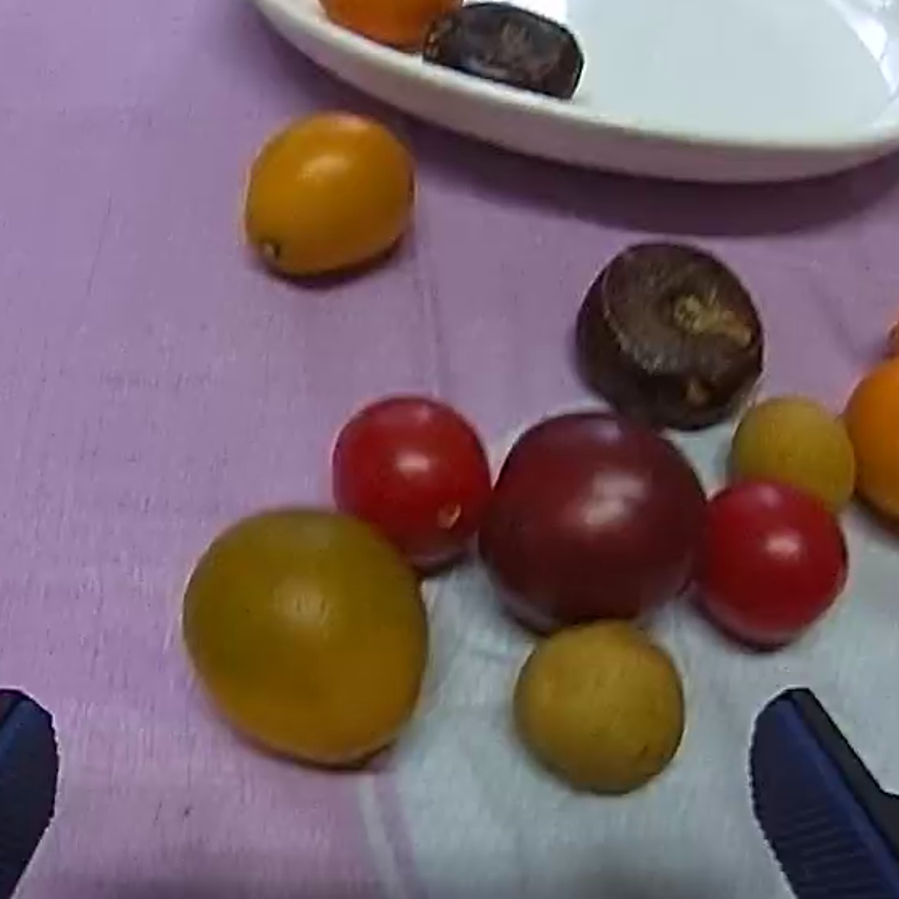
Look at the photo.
Query: If the image were flipped top-to-bottom, would the smaller yellow fruit near (598,704) lie to the left or right of the yellow-green fruit near (305,635)?
Result: Right.
Query: With the origin at the smaller yellow fruit near (598,704) and x increasing to the right in the image, is the yellow-green fruit near (305,635)'s x coordinate positive or negative?
Result: Negative.
